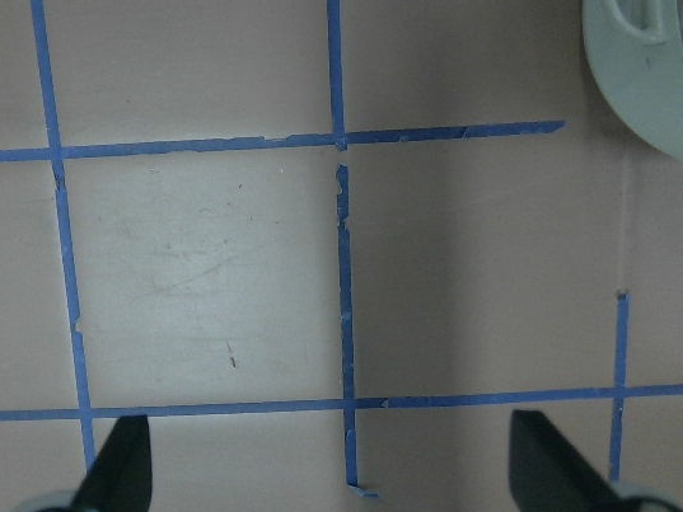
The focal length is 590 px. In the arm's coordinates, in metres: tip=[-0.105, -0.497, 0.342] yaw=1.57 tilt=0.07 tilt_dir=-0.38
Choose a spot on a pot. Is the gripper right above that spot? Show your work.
Pot: pixel (648, 48)
Where the gripper would land: (304, 214)
Gap right in the picture ≈ 0.215 m
Gap up in the picture ≈ 0.122 m
Picture right, in the arm's axes = (cos(yaw), sin(yaw)) = (cos(1.57), sin(1.57)) = (0.001, 1.000)
Picture up, in the arm's axes = (-sin(yaw), cos(yaw)) = (-1.000, 0.001)
Move = gap right × picture right + gap up × picture up = 0.215 × (0.001, 1.000) + 0.122 × (-1.000, 0.001) = (-0.122, 0.215) m
New position = tip + move = (-0.105, -0.497) + (-0.122, 0.215) = (-0.227, -0.282) m
Length of the move = √((-0.122)² + 0.215²) = 0.247 m
Lined up (within 0.02 m)? 0.247 ≥ 0.02, so no
